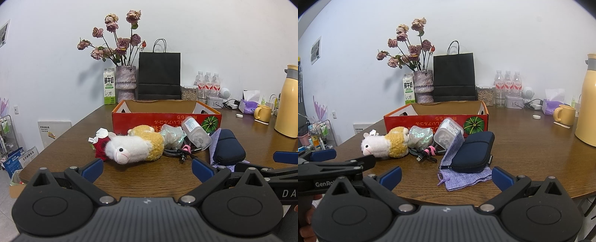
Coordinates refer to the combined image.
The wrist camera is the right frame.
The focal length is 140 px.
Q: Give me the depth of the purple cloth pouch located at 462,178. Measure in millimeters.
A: The depth is 231 millimeters.
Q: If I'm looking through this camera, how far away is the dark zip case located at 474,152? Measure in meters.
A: 0.262 meters.
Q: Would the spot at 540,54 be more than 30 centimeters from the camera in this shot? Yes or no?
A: Yes
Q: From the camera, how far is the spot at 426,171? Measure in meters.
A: About 0.271 meters.
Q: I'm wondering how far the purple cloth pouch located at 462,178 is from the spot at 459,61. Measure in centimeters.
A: Around 71.2 centimeters.
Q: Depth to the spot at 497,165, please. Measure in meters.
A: It's 0.273 meters away.
